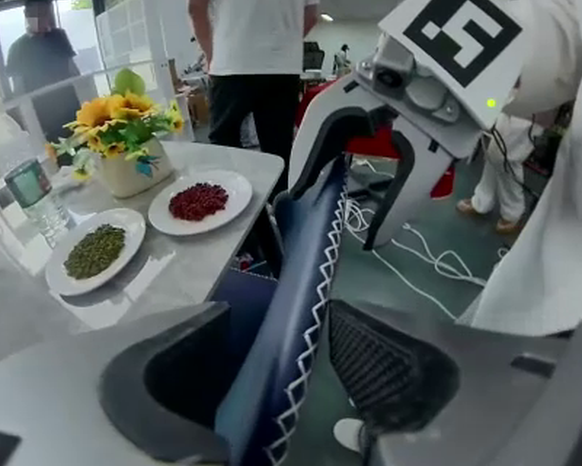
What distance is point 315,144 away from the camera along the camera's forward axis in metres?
0.16

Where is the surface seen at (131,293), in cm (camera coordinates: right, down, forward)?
(-16.6, 7.0, 20.2)

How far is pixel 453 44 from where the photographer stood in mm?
81

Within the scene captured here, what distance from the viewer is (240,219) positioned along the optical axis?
0.28 m

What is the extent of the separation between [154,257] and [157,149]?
0.711 ft

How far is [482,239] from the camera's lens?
46.19 inches

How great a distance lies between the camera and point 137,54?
1731 mm

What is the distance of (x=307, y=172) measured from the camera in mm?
172

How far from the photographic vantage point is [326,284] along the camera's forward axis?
0.369ft

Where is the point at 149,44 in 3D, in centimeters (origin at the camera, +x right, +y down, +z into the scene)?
(-162.2, -206.5, 161.8)

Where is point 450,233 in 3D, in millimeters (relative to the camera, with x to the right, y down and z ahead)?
(1004, 39, 1239)

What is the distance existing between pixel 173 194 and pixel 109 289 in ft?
0.55

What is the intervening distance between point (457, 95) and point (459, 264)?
1319 millimetres

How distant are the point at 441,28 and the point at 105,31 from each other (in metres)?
3.72

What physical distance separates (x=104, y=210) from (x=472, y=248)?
1644 mm

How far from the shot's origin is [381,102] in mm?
134

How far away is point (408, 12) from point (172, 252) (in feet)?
1.01

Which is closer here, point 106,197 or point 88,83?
point 106,197

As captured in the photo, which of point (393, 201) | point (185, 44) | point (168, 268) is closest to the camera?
point (393, 201)

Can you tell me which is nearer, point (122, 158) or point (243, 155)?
point (122, 158)

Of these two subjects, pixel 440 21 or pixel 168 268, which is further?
pixel 168 268

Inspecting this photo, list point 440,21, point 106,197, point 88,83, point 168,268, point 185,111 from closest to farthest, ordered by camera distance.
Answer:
point 440,21
point 168,268
point 106,197
point 88,83
point 185,111

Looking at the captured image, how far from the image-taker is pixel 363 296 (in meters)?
1.03
